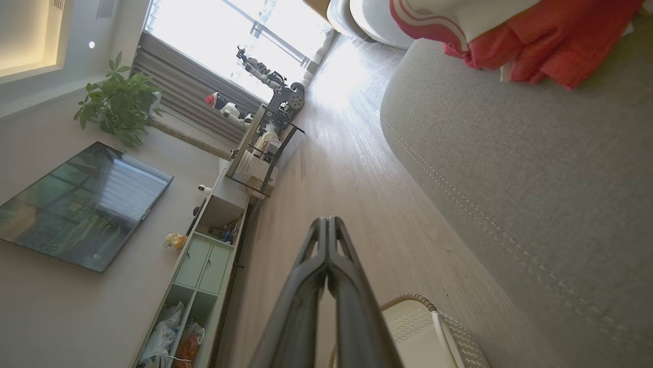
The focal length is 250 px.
Tell me how far it is between the spot at (262, 293) and the spot at (210, 140). Report lengths in meters. -> They're about 2.38 meters apart.
distance from camera to the spot at (210, 140) in meters? -> 3.21 meters, roughly.
What's the depth to the spot at (280, 141) in meters? -> About 3.05 meters from the camera.
What is the depth separation between the spot at (326, 186) and the spot at (135, 212), the farther of the two in meters? -> About 0.63 meters.
distance camera the spot at (262, 293)
Report lengths in meters. -> 1.46 meters or so.
